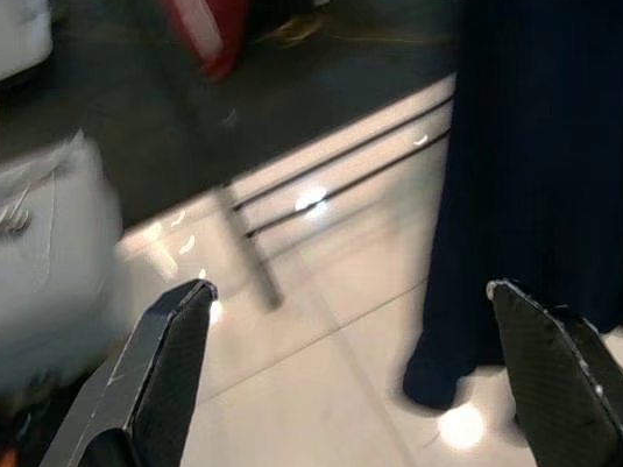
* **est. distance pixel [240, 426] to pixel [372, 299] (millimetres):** 366
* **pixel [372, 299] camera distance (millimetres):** 1008
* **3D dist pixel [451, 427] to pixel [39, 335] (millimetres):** 773
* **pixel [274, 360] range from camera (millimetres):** 970
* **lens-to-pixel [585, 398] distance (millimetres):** 73
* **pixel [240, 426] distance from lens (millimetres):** 912
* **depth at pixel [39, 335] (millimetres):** 871
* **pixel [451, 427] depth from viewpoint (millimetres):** 846
